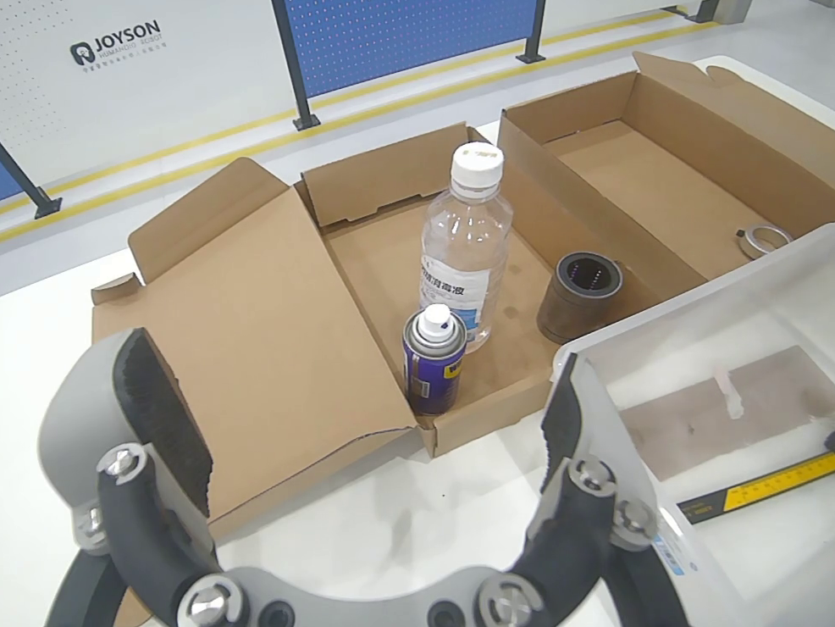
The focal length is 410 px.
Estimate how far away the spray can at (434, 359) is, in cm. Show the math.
Real size ≈ 3.8 cm
Endpoints: (405, 359), (461, 359)
Size in pixels = 461 - 405 = 56 px
Depth = focal length * real size / size in pixels = 410 * 3.8 / 56 = 27.8 cm
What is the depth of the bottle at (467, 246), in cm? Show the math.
Real size ≈ 5.8 cm
Endpoints: (422, 240), (507, 252)
Size in pixels = sqrt((507 - 422)^2 + (252 - 240)^2) = 86 px
Depth = focal length * real size / size in pixels = 410 * 5.8 / 86 = 27.7 cm
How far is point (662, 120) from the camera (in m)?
0.50
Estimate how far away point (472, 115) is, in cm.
210.6
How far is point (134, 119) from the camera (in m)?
2.00
